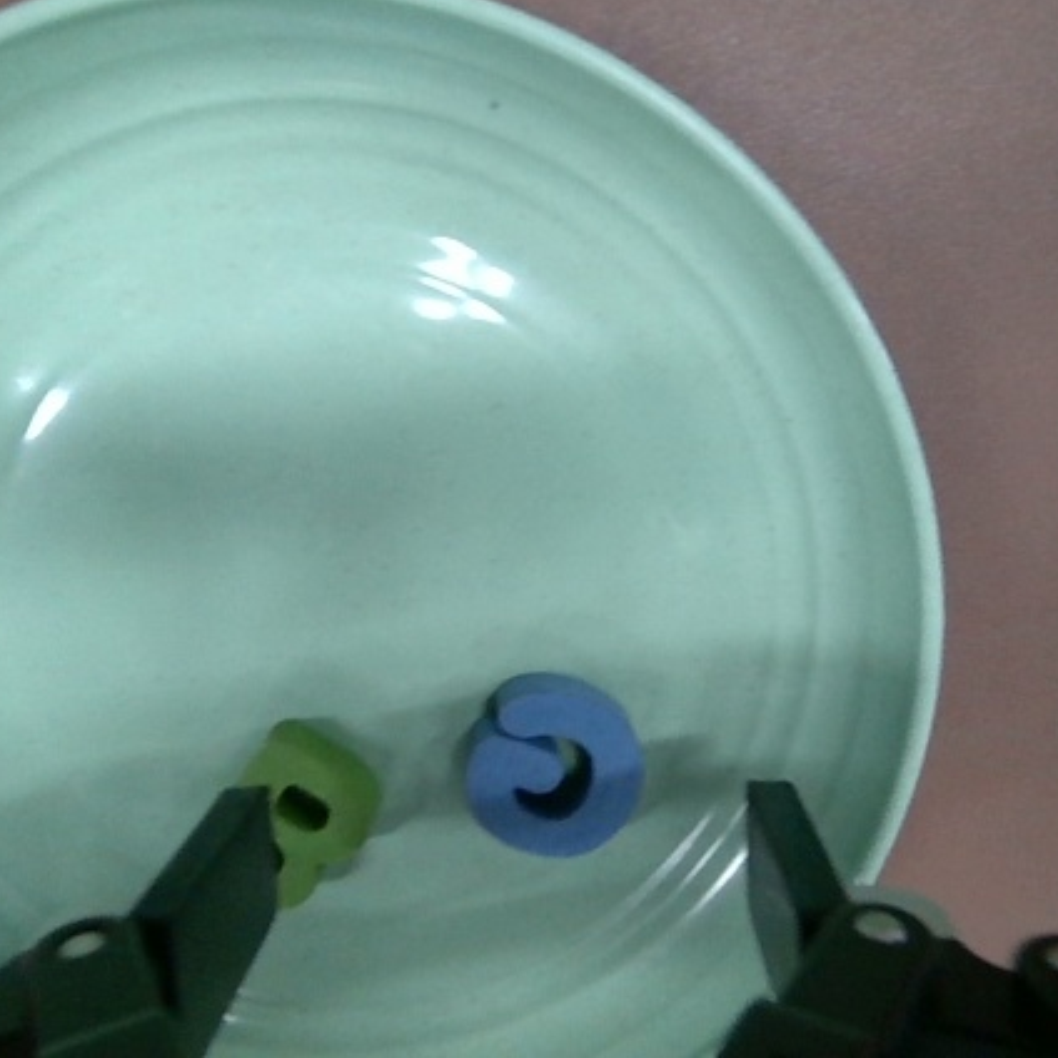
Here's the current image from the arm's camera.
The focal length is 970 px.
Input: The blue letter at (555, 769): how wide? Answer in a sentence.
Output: The width of the blue letter at (555, 769) is 3.1 centimetres.
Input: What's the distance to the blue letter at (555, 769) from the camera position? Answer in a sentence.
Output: The depth of the blue letter at (555, 769) is 16.8 centimetres.
